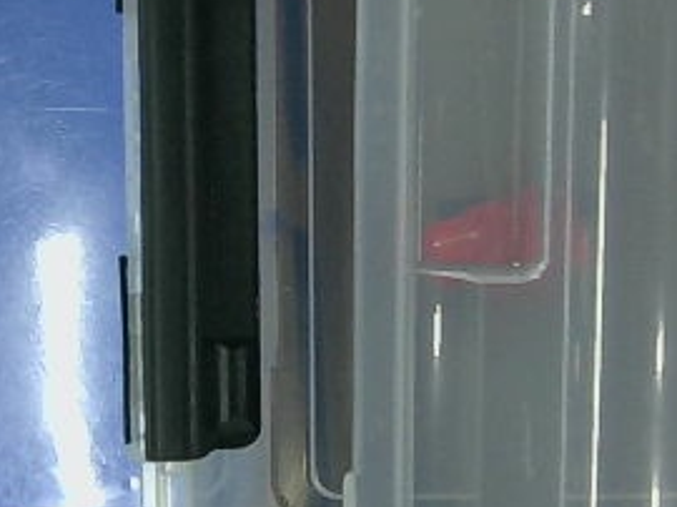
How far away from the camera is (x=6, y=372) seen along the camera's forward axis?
1.618 ft

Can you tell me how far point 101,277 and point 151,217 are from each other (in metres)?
0.179

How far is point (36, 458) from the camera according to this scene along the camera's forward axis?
0.498 metres

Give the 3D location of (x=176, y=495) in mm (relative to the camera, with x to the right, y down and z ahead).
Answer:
(-45, 67, 325)

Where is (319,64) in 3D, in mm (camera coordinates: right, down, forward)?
(-8, -78, 477)

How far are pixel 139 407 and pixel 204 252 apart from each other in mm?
47

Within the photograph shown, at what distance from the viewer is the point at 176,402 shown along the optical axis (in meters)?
0.320

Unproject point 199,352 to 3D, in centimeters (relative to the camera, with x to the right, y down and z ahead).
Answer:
(-3.9, 2.7, 32.2)

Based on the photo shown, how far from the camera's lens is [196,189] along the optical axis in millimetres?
318

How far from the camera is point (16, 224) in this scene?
1.593ft

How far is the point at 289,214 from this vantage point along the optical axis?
1.583 feet

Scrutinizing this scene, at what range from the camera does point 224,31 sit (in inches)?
12.47

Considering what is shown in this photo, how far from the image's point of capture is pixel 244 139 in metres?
0.323

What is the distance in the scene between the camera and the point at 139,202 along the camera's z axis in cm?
31.7

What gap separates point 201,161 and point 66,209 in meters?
0.184
